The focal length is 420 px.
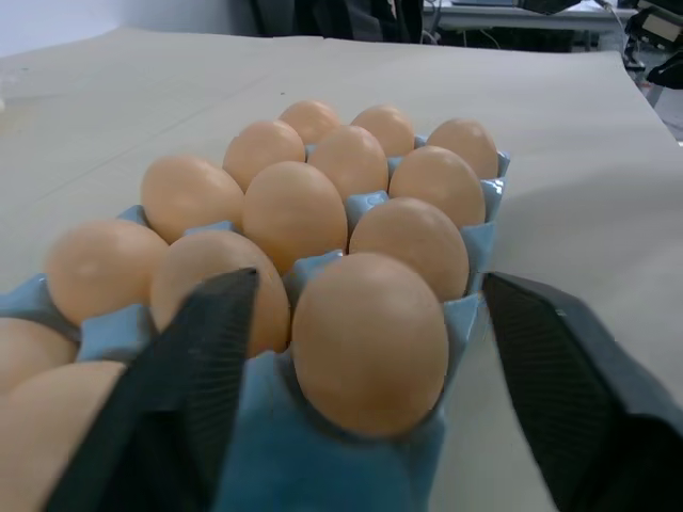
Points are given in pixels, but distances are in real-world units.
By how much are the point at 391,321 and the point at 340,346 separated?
0.013 metres

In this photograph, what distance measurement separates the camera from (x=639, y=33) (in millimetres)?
214

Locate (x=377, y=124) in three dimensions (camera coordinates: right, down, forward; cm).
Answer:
(1.8, -6.8, 21.4)

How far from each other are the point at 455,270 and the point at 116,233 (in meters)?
0.113

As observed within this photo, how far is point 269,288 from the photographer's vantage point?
12.2 cm

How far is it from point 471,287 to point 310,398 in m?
0.068

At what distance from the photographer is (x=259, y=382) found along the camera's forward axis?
0.325 ft

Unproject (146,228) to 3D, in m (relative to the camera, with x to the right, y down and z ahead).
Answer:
(-0.071, -0.010, 0.153)

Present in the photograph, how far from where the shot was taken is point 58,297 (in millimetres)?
127

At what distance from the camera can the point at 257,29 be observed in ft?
3.161

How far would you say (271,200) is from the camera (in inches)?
6.03

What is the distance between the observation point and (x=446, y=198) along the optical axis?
0.165 meters

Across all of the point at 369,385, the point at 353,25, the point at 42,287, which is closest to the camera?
the point at 369,385

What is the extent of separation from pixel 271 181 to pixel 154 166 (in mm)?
54

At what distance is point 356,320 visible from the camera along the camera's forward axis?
97mm

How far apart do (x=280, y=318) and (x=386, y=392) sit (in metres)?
0.040

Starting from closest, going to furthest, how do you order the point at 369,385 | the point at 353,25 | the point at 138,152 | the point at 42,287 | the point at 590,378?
the point at 590,378 → the point at 369,385 → the point at 42,287 → the point at 138,152 → the point at 353,25

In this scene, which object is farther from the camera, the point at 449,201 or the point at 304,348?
the point at 449,201

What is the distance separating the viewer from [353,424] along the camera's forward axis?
0.095 m

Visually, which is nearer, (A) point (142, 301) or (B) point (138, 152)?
(A) point (142, 301)

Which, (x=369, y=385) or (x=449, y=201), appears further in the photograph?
(x=449, y=201)

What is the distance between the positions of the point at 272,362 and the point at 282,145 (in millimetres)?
115

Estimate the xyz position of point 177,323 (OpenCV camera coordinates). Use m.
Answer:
(-0.030, 0.012, 0.075)
